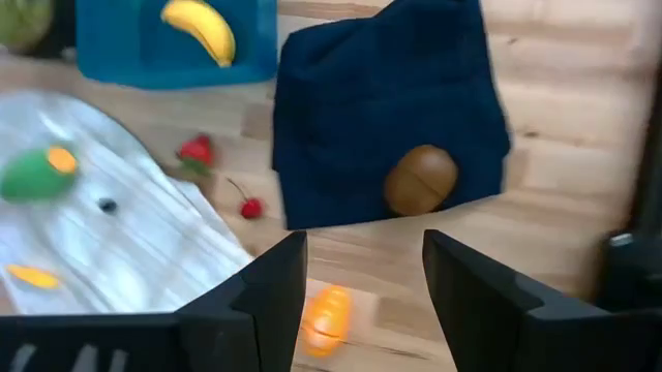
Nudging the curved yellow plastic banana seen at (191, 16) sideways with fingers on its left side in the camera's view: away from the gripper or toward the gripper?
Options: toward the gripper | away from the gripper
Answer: toward the gripper
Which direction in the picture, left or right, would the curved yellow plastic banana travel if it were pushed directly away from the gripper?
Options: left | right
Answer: left
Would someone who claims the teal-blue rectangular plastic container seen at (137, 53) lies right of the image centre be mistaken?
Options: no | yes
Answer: yes
